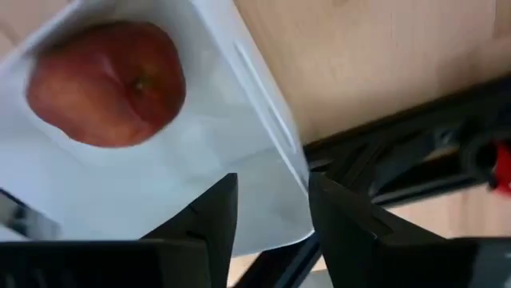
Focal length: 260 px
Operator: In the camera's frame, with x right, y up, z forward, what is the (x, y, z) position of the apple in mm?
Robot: (-71, 26, 124)
